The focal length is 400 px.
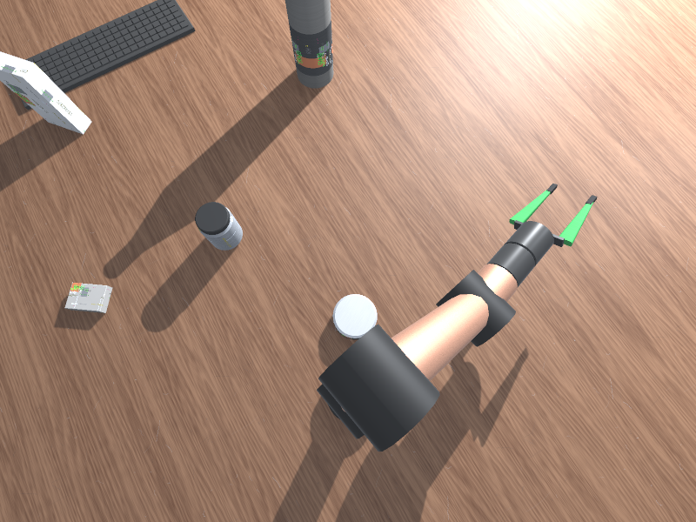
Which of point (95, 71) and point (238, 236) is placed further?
point (95, 71)

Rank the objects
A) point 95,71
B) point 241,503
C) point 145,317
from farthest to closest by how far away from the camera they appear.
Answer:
point 95,71
point 145,317
point 241,503

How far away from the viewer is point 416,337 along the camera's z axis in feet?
1.453

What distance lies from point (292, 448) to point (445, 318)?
16.36 inches

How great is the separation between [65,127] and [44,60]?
0.643 ft

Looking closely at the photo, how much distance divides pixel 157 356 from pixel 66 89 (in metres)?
0.682

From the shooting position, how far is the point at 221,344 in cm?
78.2

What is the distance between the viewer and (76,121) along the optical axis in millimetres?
887

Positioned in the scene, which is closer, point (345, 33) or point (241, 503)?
point (241, 503)

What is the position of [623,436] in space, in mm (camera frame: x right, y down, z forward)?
(505, 322, 734)

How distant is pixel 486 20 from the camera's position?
101.7 cm

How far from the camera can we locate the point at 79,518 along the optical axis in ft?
2.279

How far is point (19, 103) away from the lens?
3.092ft

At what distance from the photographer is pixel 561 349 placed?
780 mm

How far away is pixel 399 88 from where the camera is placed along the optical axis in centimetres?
95.7

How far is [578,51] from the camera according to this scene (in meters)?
0.989

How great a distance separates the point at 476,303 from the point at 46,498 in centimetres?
80.9

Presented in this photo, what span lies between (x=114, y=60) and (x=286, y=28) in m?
0.423

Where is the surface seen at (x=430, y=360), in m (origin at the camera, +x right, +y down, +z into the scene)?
(0.088, 0.107, 0.428)

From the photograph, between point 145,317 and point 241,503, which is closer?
point 241,503

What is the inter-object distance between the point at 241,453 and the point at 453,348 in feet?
1.549

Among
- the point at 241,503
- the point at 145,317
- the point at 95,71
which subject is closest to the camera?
the point at 241,503

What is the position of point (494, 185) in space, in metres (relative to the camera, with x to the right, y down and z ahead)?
(0.323, -0.166, 0.882)
